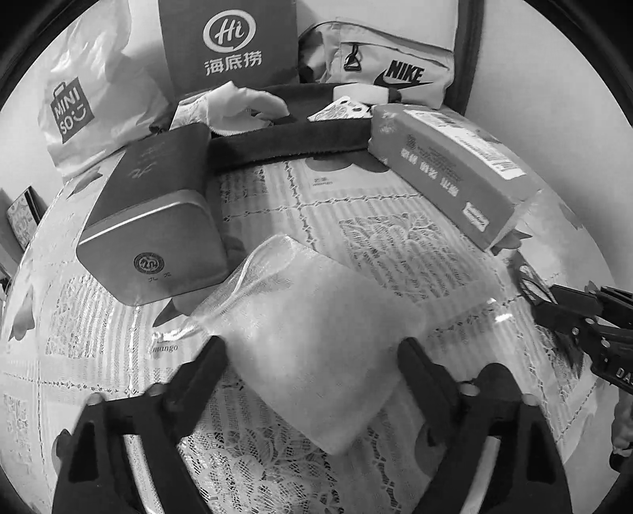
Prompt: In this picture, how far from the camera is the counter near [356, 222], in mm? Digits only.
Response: 170

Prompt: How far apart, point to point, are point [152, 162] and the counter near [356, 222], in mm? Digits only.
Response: 144

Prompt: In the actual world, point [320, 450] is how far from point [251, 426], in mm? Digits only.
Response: 33

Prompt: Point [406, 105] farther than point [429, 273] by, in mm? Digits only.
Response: 46

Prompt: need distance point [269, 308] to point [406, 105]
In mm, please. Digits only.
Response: 232

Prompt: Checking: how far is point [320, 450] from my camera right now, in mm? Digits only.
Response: 89

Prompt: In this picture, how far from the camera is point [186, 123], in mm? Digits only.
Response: 196

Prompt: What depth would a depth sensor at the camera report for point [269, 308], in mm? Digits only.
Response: 129

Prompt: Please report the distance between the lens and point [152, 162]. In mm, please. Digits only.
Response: 112

